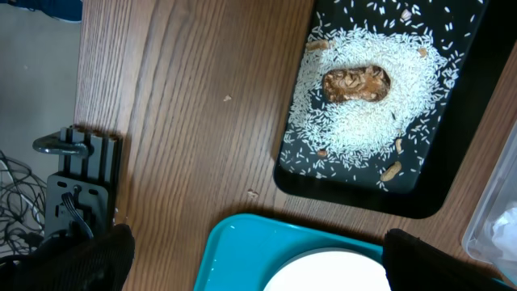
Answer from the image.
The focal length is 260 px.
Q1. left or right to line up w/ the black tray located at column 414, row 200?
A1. right

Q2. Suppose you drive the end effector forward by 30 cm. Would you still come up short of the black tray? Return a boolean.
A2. false

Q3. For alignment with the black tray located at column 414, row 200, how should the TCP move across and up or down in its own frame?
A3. 18.4 cm to the right; 12.1 cm down

